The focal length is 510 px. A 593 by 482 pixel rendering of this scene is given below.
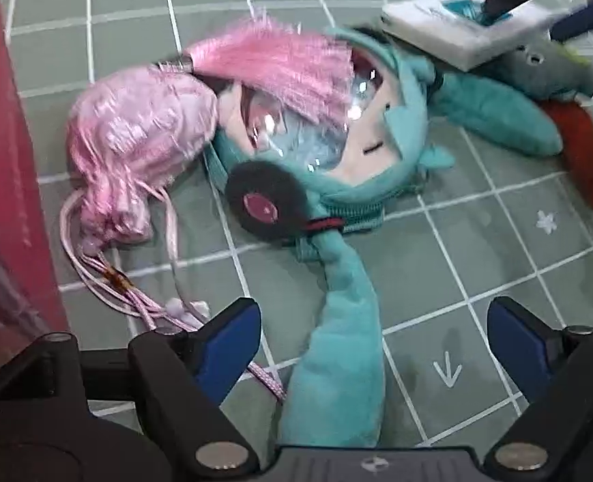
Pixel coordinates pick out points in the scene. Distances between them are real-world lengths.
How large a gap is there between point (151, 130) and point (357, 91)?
92 mm

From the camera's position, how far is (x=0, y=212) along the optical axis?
0.322 ft

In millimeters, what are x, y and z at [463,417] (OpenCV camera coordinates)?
(65, 73, 191)

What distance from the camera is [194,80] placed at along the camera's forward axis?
0.196m

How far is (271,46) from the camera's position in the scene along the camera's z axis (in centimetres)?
22.1

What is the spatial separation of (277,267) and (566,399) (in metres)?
0.143

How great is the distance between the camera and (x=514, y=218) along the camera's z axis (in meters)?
0.241

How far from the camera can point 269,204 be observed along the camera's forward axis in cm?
18.7

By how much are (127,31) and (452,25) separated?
0.169m

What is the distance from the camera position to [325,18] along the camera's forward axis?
27.4 cm

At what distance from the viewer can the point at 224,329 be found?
0.115 metres

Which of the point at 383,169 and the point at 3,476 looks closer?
the point at 3,476

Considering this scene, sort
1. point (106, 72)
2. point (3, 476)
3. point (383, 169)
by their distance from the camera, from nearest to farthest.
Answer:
1. point (3, 476)
2. point (383, 169)
3. point (106, 72)

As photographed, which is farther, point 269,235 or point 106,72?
point 106,72

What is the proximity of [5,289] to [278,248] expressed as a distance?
4.88 inches

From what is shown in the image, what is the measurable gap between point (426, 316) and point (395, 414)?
1.76 inches

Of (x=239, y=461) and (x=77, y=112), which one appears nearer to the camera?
(x=239, y=461)

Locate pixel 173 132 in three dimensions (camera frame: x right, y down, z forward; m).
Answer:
(-0.046, -0.039, 0.180)

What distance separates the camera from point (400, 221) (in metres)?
0.225

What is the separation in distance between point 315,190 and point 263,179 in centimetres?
2.0

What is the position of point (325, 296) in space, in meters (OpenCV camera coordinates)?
(0.011, 0.022, 0.201)

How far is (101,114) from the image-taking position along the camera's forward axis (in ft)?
0.582

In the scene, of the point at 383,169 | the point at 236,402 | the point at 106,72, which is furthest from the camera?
the point at 106,72
